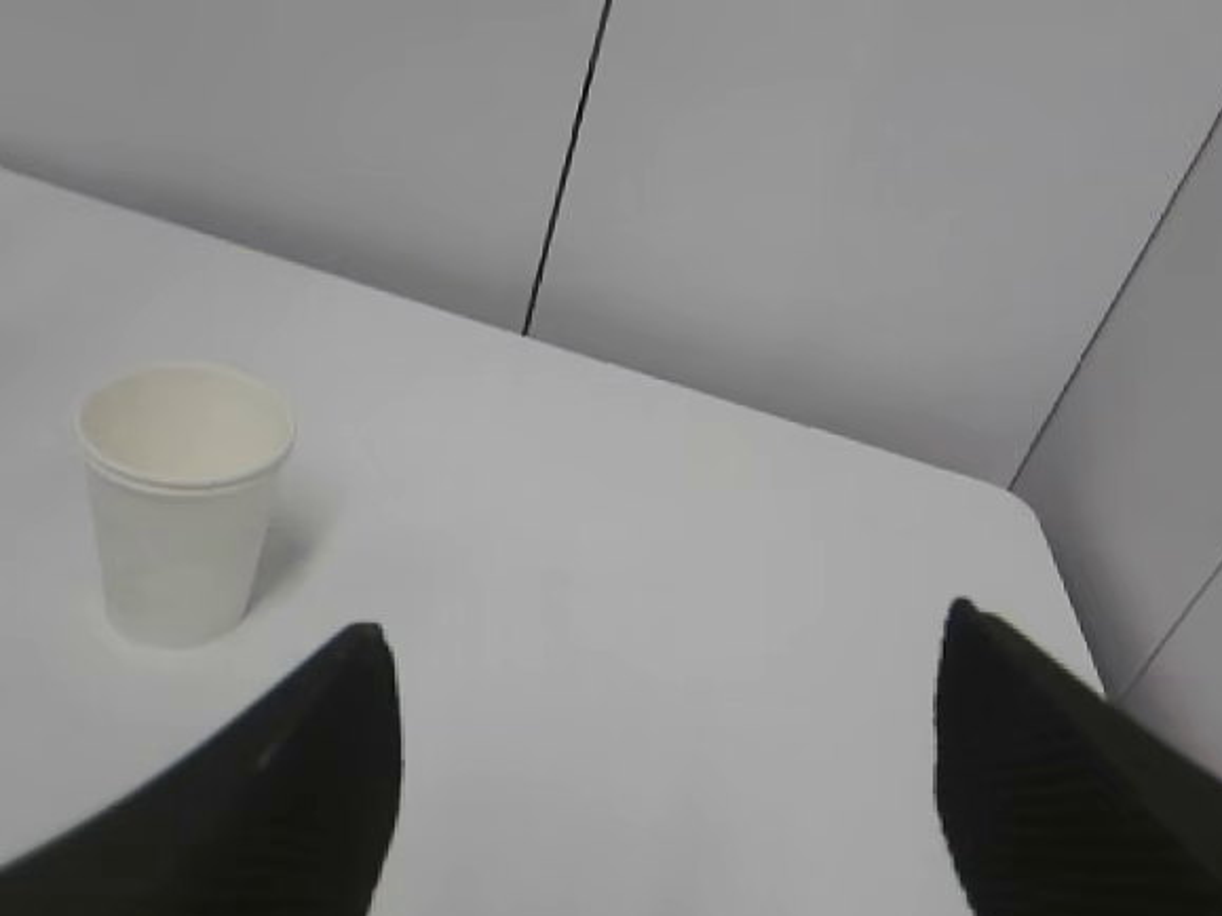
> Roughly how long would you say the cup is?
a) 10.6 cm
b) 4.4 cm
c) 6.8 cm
a)
